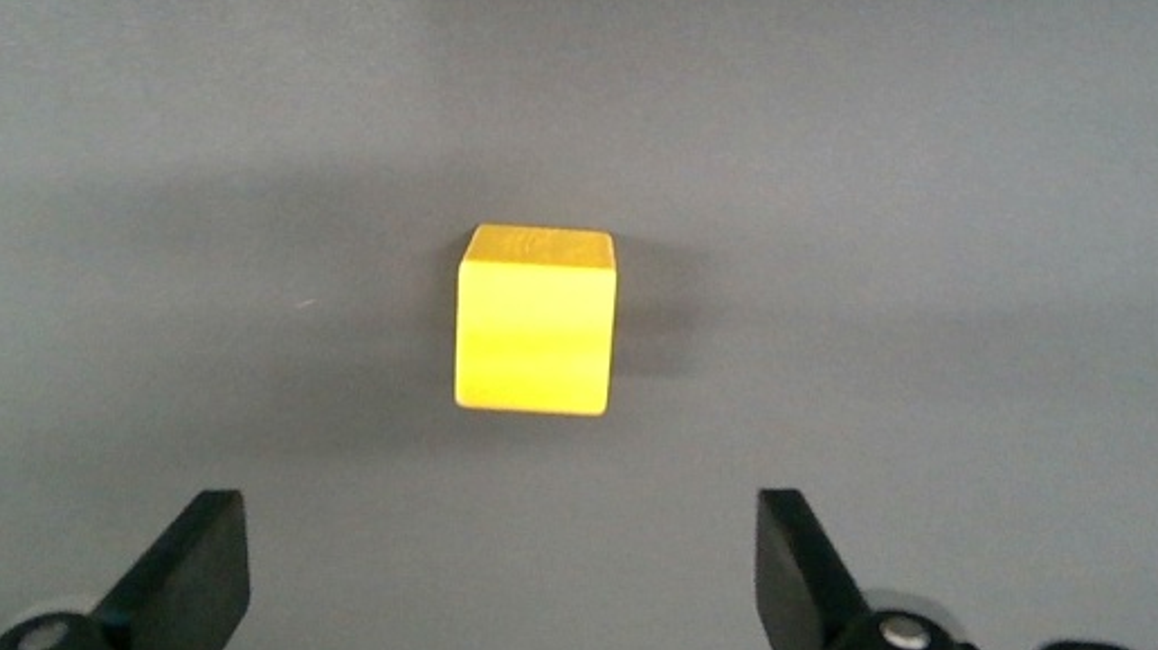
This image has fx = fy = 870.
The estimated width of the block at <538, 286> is 50mm.
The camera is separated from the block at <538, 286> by 272mm.
